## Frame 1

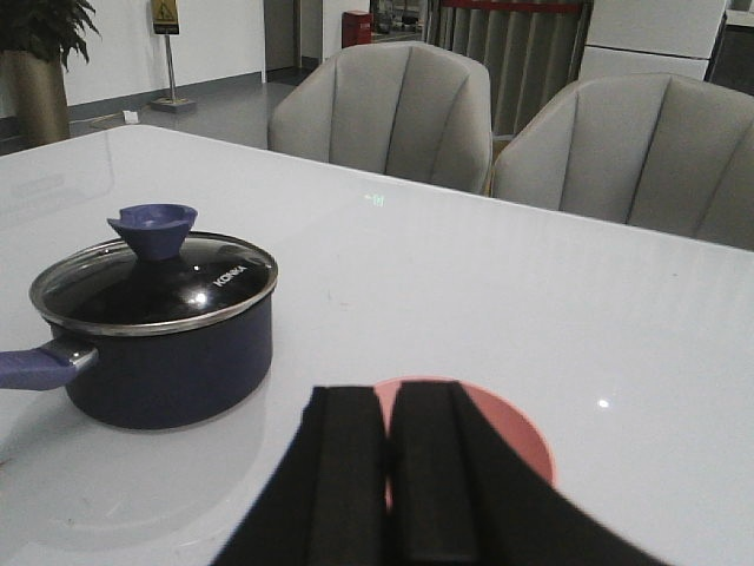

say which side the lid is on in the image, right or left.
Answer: left
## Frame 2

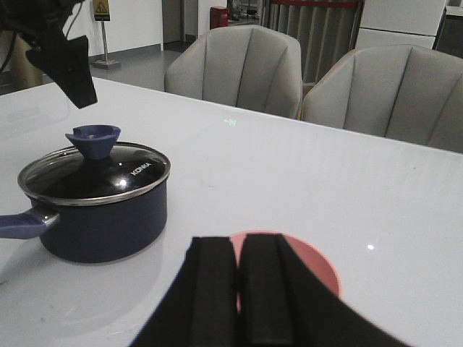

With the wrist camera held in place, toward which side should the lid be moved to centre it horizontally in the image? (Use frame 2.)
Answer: right
